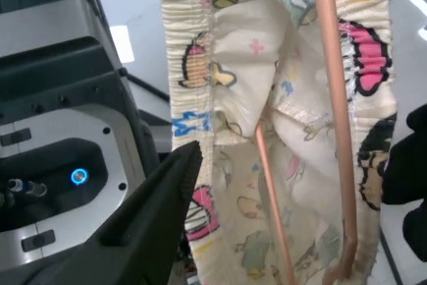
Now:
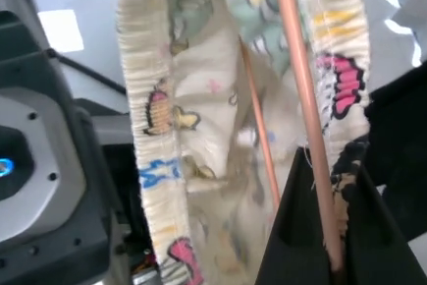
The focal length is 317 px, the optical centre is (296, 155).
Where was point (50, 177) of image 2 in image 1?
[120, 186]
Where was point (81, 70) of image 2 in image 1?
[137, 82]
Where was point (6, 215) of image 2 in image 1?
[83, 221]
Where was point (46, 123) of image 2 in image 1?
[117, 137]
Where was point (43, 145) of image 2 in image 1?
[115, 157]
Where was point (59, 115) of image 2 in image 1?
[128, 129]
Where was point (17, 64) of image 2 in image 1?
[94, 83]
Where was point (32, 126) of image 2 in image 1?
[106, 139]
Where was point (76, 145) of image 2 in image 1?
[141, 157]
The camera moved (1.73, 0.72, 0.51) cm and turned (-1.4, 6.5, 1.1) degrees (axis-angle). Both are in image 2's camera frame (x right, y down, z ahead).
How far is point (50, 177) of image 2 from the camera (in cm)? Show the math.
Same point in image 1: (120, 186)
Lens distortion: too large to triangulate
Estimated depth ≈ 28.5 cm
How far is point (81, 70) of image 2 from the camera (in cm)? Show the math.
Same point in image 1: (137, 82)
Lens distortion: small
Without the rotation = (137, 82) rotated by (1.4, -6.5, -1.1) degrees = (86, 72)
Parallax in x = 86 - 81 = 5 px, too small to triangulate
Estimated depth ≈ 94.1 cm
